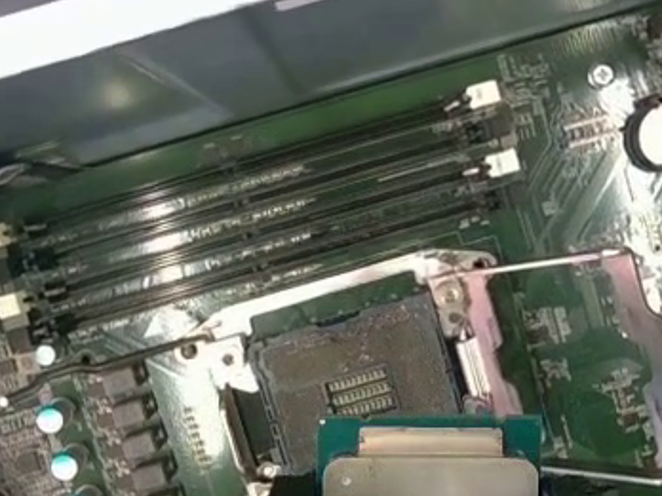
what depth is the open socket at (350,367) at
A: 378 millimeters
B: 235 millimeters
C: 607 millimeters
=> B
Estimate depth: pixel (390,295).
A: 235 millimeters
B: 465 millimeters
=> A
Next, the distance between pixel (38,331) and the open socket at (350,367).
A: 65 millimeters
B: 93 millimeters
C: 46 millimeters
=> B
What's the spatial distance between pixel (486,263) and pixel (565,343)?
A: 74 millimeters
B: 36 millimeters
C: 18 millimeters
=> B
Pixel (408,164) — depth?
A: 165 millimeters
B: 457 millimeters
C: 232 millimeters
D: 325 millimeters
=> C
